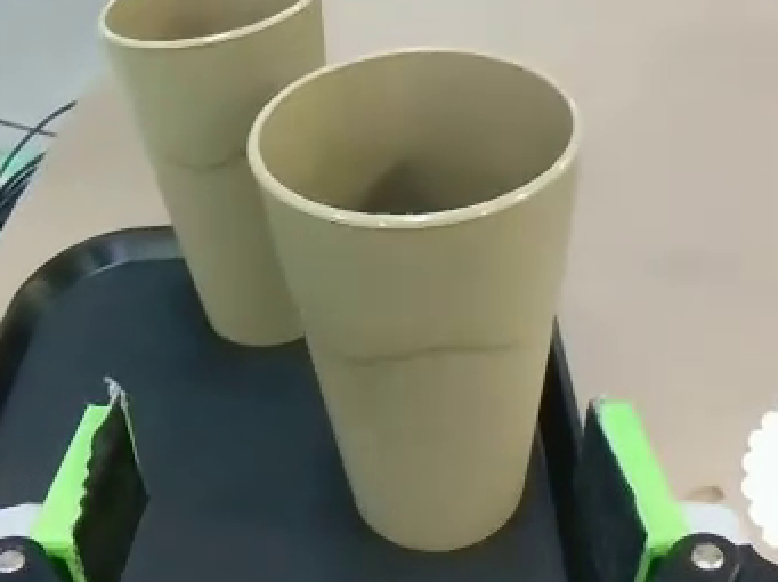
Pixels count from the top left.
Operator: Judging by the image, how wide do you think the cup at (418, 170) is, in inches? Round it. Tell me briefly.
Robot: In reality, the cup at (418, 170) is 3 inches wide.
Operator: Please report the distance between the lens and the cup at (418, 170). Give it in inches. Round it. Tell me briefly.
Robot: Measured from the camera, the cup at (418, 170) is 10 inches away.
